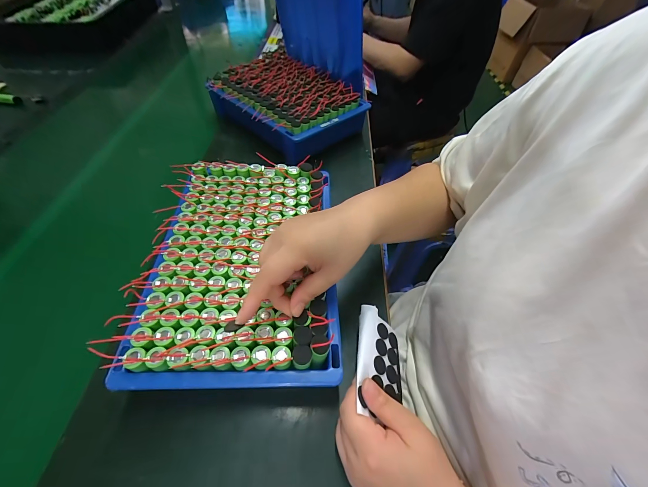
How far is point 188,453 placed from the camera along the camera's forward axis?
0.269 metres

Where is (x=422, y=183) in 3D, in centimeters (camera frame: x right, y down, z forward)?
(12.6, -7.7, 35.7)

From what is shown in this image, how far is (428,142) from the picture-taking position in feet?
3.706

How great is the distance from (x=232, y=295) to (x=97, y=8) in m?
1.329

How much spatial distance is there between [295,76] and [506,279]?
1.907 feet

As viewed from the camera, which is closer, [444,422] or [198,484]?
[198,484]

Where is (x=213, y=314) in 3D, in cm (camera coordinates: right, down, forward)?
(-10.8, 7.0, 27.4)

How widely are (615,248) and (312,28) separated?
735 millimetres

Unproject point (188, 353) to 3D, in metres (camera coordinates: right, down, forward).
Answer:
(-0.121, 0.098, 0.249)

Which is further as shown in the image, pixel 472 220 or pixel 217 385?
pixel 472 220

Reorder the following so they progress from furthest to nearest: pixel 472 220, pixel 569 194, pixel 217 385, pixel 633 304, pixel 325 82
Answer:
pixel 325 82 → pixel 472 220 → pixel 217 385 → pixel 569 194 → pixel 633 304

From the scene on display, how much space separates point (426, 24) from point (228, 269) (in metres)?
0.899

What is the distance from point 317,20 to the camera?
62.8 centimetres

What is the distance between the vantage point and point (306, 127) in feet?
1.628

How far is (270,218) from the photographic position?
1.151 ft

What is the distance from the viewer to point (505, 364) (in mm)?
205

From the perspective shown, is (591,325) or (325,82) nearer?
(591,325)

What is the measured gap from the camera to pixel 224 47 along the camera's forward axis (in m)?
1.751

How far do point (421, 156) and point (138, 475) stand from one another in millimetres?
1223

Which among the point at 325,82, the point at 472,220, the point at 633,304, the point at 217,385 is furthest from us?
the point at 325,82

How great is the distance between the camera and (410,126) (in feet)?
3.438

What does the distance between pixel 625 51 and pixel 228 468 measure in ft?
1.490

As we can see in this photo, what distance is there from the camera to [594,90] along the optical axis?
197 mm
